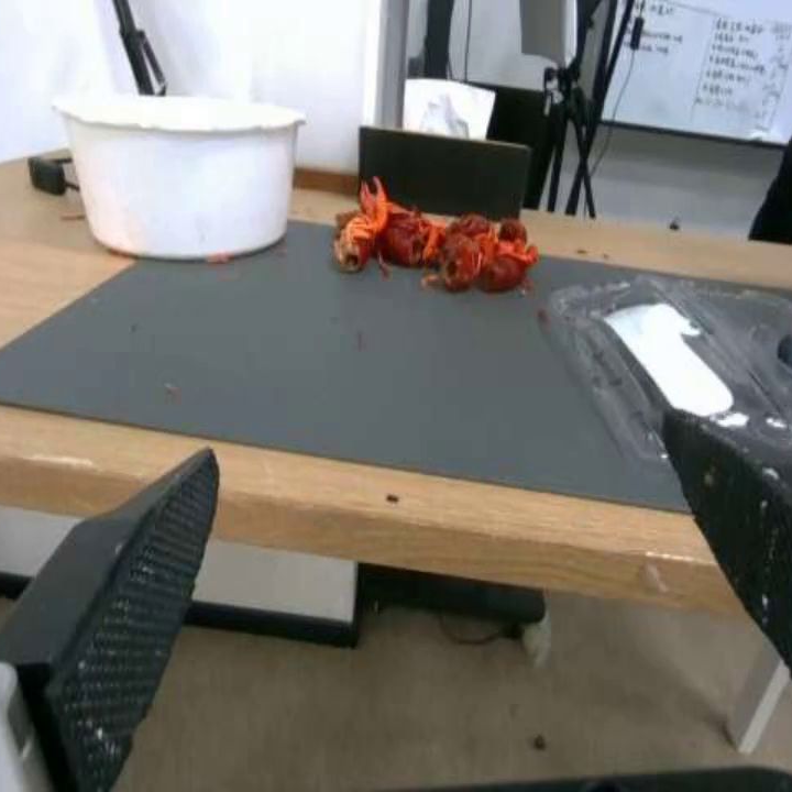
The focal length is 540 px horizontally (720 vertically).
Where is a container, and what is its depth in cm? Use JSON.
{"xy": [185, 177], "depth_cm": 44.0}
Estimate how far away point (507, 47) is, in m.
2.576
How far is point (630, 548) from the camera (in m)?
0.234
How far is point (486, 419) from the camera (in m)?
0.309
